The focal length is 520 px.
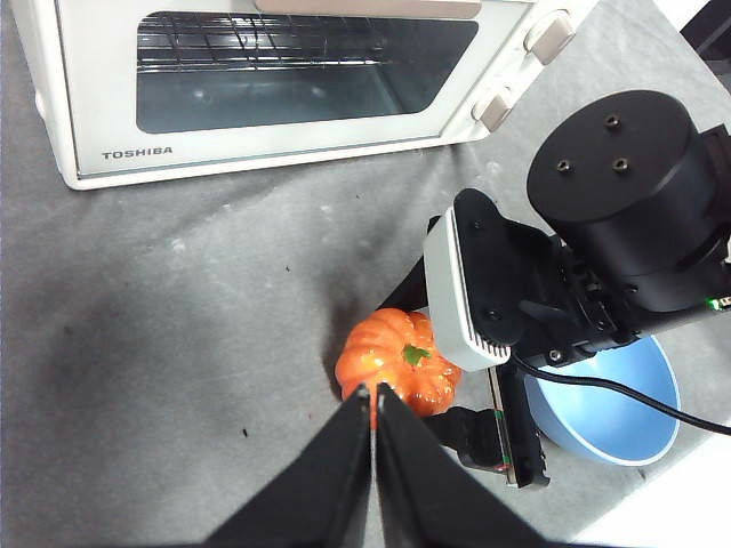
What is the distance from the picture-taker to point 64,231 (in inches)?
13.30

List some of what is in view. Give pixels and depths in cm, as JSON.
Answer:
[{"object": "pumpkin", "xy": [388, 357], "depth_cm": 31.5}, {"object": "steamer", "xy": [230, 152], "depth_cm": 36.2}, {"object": "blue bowl", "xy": [617, 404], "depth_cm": 42.4}]

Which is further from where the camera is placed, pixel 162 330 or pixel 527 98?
pixel 527 98

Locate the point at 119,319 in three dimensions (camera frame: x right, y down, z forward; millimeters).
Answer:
(-159, 28, 325)

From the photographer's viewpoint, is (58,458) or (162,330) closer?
(58,458)

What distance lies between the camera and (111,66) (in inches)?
10.22

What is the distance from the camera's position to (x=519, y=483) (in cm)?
24.8

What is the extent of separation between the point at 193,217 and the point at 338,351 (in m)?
0.143

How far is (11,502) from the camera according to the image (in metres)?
0.263

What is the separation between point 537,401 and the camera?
1.206 ft

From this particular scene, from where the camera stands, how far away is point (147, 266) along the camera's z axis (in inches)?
13.67

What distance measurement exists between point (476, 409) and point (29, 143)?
1.218 ft

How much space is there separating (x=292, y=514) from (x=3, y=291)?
1.031 ft

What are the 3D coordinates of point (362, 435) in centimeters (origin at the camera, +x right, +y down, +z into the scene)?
(-0.2, 3.1, 10.1)

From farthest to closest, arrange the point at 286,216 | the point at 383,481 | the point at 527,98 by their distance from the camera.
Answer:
the point at 527,98, the point at 286,216, the point at 383,481

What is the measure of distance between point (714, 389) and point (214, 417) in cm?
47.0

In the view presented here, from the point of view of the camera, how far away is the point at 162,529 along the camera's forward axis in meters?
0.283

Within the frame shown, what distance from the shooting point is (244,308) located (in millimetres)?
360
